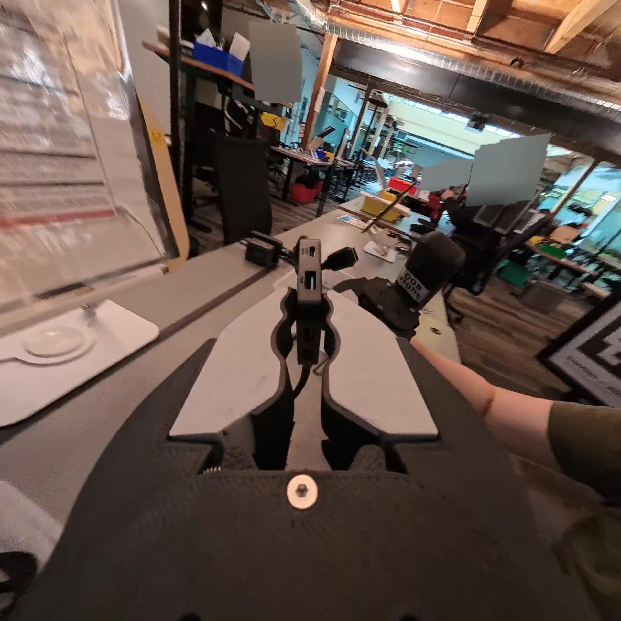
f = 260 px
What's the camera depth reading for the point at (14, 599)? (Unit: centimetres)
20.0

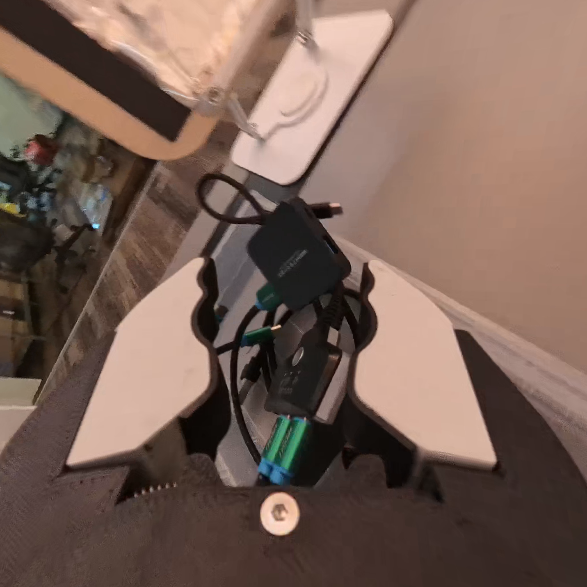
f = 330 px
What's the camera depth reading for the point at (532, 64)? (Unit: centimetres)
25.5

